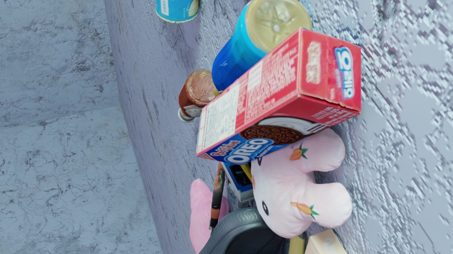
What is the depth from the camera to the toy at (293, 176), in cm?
44.7
